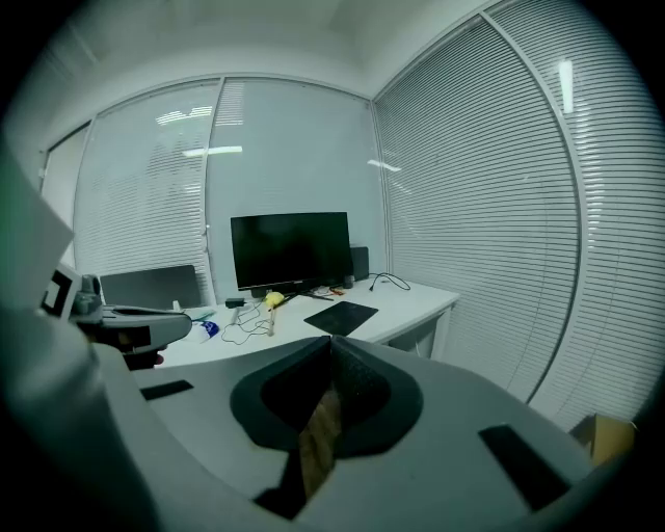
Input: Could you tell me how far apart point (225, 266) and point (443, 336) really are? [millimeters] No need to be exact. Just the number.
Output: 1309
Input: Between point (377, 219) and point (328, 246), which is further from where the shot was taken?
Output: point (377, 219)
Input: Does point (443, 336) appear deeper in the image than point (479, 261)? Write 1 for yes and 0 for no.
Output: 1
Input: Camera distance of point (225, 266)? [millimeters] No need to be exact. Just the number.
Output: 791
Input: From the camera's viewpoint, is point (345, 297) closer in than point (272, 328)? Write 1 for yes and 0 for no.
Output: 0
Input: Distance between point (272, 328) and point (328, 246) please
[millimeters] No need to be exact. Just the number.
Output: 485
